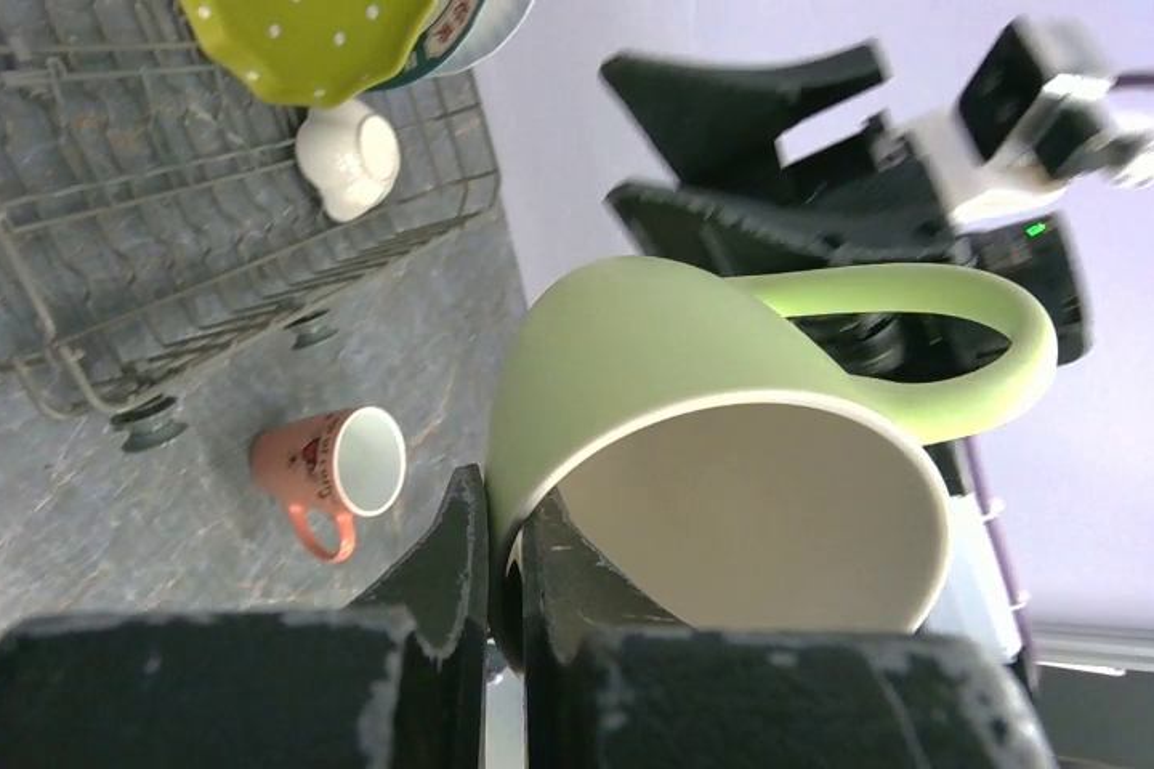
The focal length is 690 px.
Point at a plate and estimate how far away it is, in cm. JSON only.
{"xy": [310, 48], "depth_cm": 43.4}
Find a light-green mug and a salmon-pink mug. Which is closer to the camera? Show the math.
Light-green mug: pixel (734, 463), depth: about 16.4 cm
Salmon-pink mug: pixel (329, 460), depth: about 41.5 cm
Compare the depths: 16.4 < 41.5
Closer to the camera: light-green mug
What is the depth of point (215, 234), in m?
0.45
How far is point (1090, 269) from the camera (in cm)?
64.9
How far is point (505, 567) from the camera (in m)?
0.09
